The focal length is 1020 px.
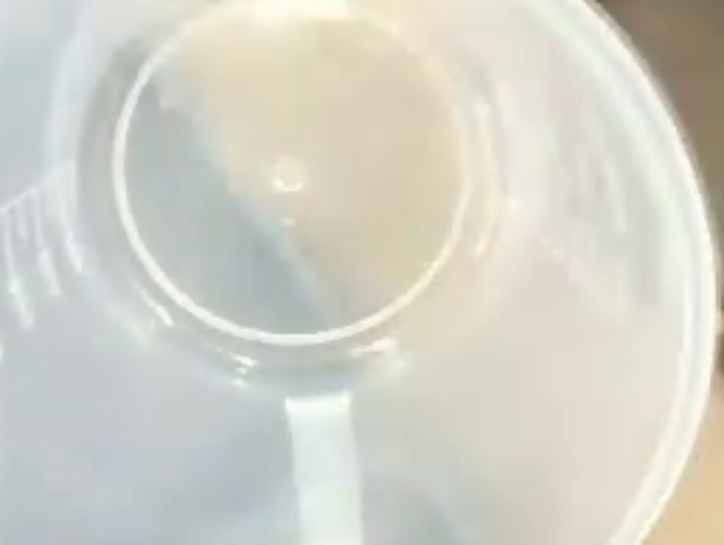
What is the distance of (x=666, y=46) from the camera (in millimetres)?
476

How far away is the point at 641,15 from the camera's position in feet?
1.56

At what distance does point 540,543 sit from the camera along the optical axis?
4.60 inches

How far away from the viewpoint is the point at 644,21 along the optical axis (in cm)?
47.6

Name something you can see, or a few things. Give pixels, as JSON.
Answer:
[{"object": "clear measuring beaker", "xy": [287, 240]}]

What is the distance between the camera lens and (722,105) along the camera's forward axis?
0.48m
